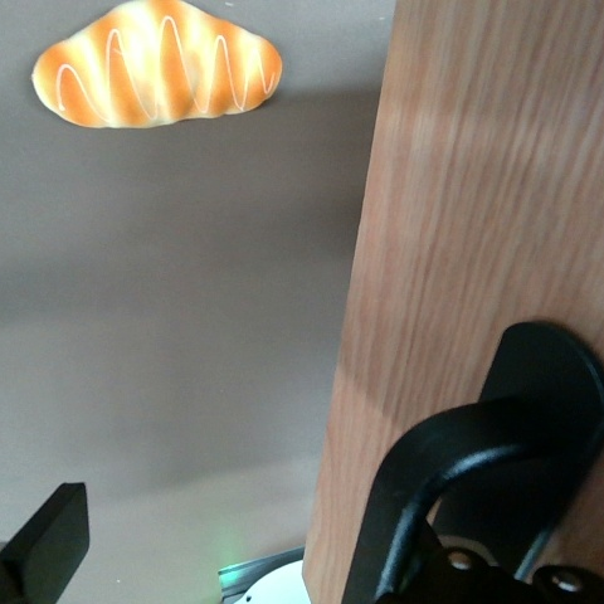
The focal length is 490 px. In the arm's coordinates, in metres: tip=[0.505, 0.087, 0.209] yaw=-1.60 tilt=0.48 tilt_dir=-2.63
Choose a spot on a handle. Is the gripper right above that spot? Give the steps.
Handle: at (549, 378)
Spot straight below the gripper: (164, 225)
Error right in the image ≈ 0.069 m
Error up in the image ≈ 0.058 m (as if seen from straight overhead; perspective puts the point's pixel below the landing spot)
Image right, in the arm's axes = (cos(yaw), sin(yaw)) = (cos(-1.60), sin(-1.60)) = (-0.029, -1.000)
Image up, in the arm's axes = (-sin(yaw), cos(yaw)) = (1.000, -0.029)
Move = error right × image right + error up × image up = 0.069 × (-0.029, -1.000) + 0.058 × (1.000, -0.029) = (0.056, -0.071) m
Target = tip + move = (0.505, 0.087) + (0.056, -0.071) = (0.561, 0.016) m
Distance to move = √(0.056² + (-0.071)²) = 0.090 m
Lined up (within 0.02 m)? 0.090 ≥ 0.02, so no
